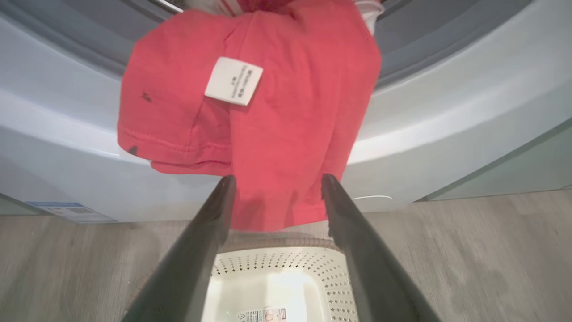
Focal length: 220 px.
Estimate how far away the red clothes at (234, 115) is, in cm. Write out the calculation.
Real size ~ 17.2 cm
Edges: (119, 115), (364, 115)
Size in pixels = 364 - 119 = 245 px
Depth = focal length * real size / size in pixels = 220 * 17.2 / 245 = 15.4 cm
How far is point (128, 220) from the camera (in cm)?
38.0
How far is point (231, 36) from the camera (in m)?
0.138
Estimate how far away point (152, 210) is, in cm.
33.7
